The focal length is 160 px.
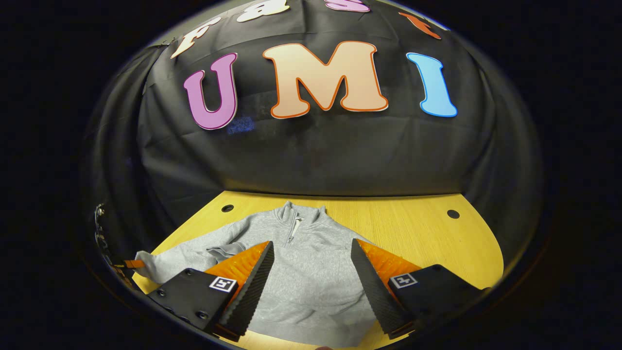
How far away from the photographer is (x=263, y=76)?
38.6 cm

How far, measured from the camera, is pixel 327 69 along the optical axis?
370 mm

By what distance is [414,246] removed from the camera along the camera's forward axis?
1.027 ft

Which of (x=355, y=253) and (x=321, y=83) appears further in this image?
(x=321, y=83)

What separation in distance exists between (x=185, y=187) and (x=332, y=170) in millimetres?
713

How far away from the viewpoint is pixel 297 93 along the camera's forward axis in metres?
0.417

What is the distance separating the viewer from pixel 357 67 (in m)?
0.356

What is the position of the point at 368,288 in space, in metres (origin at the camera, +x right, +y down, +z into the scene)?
(0.041, 0.091, 0.081)

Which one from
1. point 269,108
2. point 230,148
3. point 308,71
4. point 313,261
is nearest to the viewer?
point 313,261

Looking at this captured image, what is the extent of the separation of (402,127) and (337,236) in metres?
0.428

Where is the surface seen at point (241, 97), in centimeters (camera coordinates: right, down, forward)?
(-24.2, -31.6, 42.8)

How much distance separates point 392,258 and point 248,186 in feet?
2.074

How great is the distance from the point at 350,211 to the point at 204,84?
74.0 centimetres

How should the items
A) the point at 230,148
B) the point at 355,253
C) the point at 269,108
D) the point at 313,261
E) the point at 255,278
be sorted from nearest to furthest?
the point at 255,278 < the point at 355,253 < the point at 313,261 < the point at 269,108 < the point at 230,148

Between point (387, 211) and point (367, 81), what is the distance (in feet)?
1.596

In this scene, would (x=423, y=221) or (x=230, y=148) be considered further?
(x=230, y=148)

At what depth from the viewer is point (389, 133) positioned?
0.442m

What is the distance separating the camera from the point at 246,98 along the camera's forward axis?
431 mm

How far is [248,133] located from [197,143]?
25.0 cm

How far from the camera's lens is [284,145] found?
20.29 inches

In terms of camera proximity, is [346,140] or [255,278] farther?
[346,140]

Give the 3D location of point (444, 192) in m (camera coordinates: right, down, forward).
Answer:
(0.559, 0.063, 0.479)

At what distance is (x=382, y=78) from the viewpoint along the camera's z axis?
0.364m
